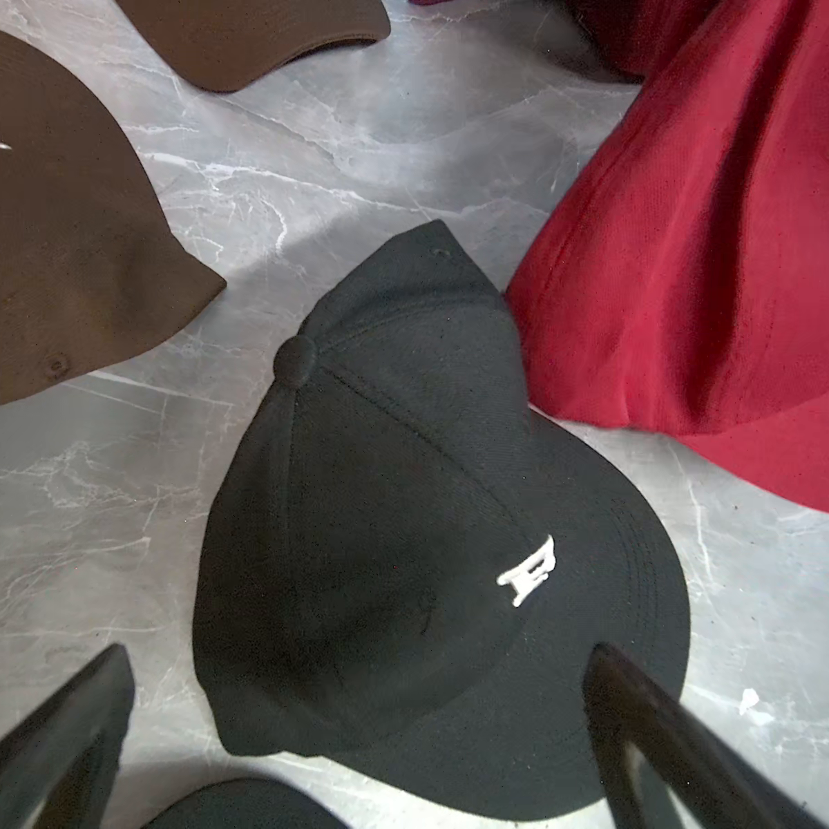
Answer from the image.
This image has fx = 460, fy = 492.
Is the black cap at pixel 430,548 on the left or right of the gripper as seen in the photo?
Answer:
right
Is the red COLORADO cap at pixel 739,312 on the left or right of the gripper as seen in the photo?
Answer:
right
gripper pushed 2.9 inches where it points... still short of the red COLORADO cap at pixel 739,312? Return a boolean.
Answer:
true
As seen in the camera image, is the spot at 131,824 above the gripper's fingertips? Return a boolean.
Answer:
false
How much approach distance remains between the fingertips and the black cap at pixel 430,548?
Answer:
approximately 1.6 inches
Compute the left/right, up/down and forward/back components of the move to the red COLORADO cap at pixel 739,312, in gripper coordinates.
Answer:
5.1 inches right, 1.7 inches up and 3.7 inches forward
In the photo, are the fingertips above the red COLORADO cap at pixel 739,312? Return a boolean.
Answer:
false
